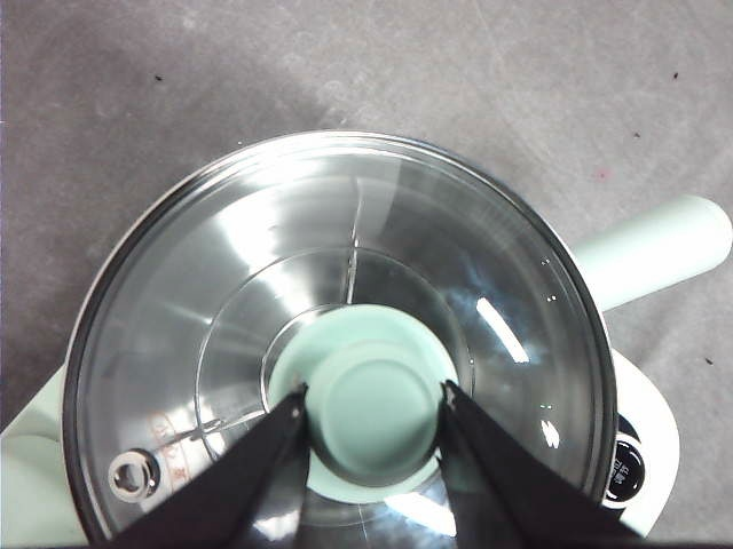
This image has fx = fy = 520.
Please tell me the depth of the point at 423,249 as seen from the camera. 177 mm
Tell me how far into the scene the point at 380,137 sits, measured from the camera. 155 mm
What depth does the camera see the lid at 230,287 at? 171 mm
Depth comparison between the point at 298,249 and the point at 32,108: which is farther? The point at 32,108
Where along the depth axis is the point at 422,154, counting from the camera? 158 mm
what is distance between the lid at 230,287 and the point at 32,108 205 mm
